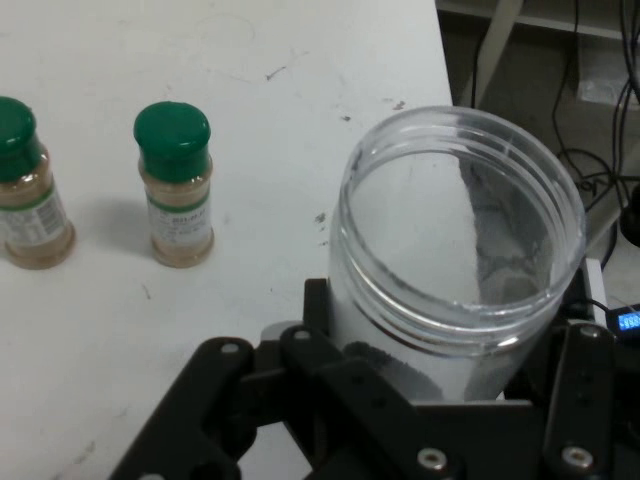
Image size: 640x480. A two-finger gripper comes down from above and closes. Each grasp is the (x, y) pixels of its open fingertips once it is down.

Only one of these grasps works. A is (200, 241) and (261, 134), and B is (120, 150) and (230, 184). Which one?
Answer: B

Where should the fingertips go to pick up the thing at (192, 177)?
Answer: [[116, 171], [233, 164]]

